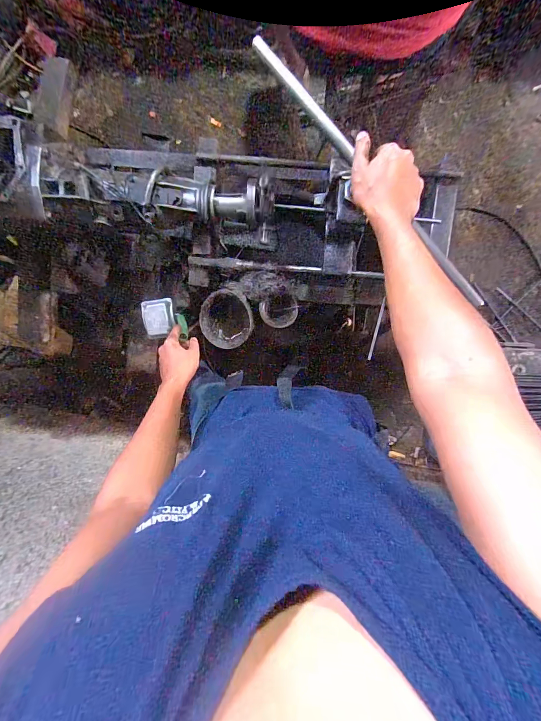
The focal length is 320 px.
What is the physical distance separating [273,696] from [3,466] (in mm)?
1164

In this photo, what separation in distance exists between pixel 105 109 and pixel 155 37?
32.2 centimetres

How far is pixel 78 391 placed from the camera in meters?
1.332

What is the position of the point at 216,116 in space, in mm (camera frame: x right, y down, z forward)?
(-222, -1001, 1311)

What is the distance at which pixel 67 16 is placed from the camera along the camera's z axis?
1.263 meters

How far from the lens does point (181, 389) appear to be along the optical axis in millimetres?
545

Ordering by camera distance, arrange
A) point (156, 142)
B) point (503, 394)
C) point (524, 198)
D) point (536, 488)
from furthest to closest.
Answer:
point (156, 142) → point (524, 198) → point (503, 394) → point (536, 488)

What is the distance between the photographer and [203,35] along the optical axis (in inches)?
47.93

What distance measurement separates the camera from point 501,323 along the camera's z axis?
1.308m

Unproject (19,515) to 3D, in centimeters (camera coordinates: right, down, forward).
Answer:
(-60.9, 37.6, 77.5)

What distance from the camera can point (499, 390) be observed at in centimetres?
26.5

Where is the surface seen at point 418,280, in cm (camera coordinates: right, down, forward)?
(15.7, -8.4, 33.8)

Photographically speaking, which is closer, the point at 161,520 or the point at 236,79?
the point at 161,520

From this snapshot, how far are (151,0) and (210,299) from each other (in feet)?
4.455

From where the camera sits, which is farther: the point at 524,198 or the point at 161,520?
the point at 524,198

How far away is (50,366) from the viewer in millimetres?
1322

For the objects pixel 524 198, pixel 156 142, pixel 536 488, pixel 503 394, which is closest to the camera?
pixel 536 488

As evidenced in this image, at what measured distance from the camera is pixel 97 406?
1.328 metres

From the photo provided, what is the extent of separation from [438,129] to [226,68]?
0.865m

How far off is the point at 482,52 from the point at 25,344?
2062 mm

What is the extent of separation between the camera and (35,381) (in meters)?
1.298

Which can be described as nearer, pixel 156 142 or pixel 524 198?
pixel 524 198

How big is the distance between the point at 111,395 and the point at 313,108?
1243mm
